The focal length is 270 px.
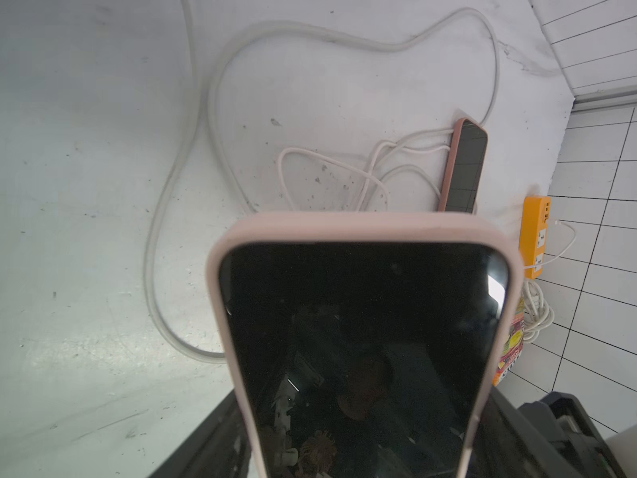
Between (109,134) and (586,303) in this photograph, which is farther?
(586,303)

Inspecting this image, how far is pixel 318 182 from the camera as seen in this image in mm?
262

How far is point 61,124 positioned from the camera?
0.18 meters

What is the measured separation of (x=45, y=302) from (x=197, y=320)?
8.6cm

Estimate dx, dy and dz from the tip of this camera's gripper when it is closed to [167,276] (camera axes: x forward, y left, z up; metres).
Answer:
(0.122, 0.123, 0.025)

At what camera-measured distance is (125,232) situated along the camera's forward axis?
0.20m

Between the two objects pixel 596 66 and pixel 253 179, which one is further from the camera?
pixel 596 66

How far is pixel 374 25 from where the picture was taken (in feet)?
0.85

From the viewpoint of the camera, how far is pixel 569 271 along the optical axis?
53.1 cm

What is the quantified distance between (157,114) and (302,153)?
107 millimetres

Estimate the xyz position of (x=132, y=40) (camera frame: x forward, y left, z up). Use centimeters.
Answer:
(18.3, 11.3, 11.5)

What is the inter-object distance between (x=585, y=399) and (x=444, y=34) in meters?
0.69

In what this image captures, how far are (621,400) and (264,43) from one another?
0.78 metres

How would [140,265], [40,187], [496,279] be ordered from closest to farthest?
[496,279]
[40,187]
[140,265]

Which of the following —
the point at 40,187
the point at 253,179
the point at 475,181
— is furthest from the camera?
the point at 475,181

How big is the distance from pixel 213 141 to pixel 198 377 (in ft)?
0.60

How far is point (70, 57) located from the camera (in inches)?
6.79

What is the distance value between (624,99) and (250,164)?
769 millimetres

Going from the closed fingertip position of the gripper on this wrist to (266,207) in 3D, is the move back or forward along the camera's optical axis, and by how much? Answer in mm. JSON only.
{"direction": "forward", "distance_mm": 149}

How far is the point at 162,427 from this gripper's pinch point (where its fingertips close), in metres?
0.22

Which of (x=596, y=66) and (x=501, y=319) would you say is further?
(x=596, y=66)

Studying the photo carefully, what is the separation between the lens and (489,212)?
1.413ft

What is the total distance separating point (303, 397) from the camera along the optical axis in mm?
81

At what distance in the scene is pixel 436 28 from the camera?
0.29 metres

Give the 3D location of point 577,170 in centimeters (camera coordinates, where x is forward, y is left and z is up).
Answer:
(54.7, -59.6, 14.9)

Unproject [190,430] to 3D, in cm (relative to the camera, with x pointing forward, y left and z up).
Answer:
(24.7, 10.9, -15.5)

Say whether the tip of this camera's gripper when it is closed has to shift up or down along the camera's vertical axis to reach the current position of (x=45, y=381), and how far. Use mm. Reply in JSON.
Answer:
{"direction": "down", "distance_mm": 34}
